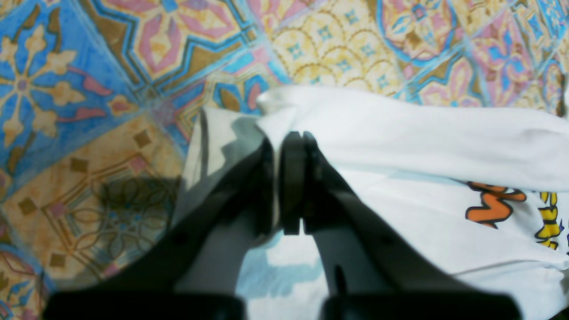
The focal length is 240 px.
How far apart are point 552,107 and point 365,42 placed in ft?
0.86

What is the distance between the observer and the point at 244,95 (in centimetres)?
15.9

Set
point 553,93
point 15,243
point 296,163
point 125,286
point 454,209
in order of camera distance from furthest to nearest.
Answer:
1. point 553,93
2. point 454,209
3. point 15,243
4. point 296,163
5. point 125,286

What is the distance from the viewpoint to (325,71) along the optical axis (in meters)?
0.18

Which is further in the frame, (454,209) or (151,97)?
(454,209)

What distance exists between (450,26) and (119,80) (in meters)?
0.27

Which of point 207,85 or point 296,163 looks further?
point 207,85

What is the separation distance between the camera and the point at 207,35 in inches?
5.99

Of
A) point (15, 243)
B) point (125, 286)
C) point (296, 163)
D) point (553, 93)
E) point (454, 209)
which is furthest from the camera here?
point (553, 93)

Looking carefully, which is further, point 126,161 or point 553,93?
point 553,93

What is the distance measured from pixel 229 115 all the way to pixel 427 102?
0.17 m

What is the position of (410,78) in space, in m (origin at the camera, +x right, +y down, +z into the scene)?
(0.103, -0.072, 0.205)

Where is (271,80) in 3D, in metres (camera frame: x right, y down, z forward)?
(-0.012, -0.056, 0.165)

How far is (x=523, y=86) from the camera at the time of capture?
256 millimetres

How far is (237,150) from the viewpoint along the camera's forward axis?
0.486 ft

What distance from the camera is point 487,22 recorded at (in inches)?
9.31

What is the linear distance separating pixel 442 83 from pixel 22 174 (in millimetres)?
304

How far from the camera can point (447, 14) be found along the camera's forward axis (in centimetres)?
21.7

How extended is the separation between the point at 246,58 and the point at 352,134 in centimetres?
8.7

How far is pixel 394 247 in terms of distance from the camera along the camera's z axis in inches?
2.45

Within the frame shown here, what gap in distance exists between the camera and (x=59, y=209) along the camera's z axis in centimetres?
13.0

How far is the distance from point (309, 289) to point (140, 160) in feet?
0.47

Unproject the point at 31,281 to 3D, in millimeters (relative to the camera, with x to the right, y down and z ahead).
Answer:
(-138, 64, 126)
